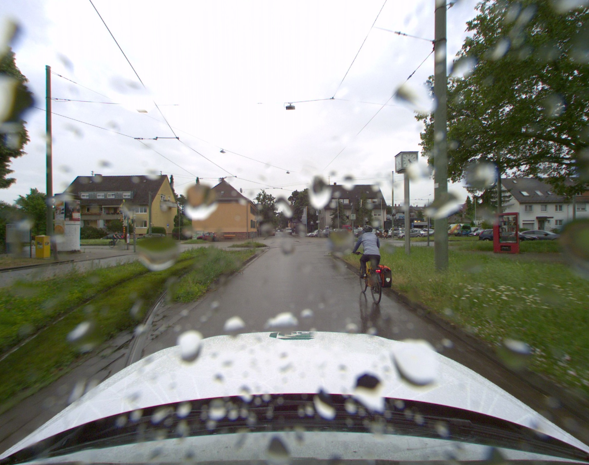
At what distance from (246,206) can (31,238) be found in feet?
111

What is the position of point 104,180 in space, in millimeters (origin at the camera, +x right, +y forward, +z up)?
(-39939, 55317, 10703)

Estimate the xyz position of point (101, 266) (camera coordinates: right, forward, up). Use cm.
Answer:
(-650, 893, -113)

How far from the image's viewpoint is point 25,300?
5.07 m

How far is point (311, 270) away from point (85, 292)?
7.07 m

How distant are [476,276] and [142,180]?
6205cm

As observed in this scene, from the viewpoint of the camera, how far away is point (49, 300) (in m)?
5.25

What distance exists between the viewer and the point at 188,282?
720cm

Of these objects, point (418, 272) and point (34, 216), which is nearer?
point (418, 272)

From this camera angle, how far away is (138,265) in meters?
10.5

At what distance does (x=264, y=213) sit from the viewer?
241 ft

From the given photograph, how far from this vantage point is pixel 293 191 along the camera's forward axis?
242ft

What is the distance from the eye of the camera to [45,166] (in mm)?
16387

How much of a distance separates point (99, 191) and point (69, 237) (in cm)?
4090

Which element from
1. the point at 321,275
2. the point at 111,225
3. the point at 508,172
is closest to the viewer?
the point at 321,275

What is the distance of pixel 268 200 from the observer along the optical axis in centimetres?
7280

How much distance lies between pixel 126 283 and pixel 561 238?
27307 mm

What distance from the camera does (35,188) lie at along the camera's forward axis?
1819 inches

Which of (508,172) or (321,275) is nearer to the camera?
(321,275)

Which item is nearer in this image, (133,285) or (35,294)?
(35,294)

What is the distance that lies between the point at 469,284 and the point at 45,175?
73.2 ft

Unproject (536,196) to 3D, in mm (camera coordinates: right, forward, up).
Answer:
(46670, 53609, 6957)

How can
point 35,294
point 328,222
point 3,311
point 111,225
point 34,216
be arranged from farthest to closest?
point 328,222 → point 111,225 → point 34,216 → point 35,294 → point 3,311
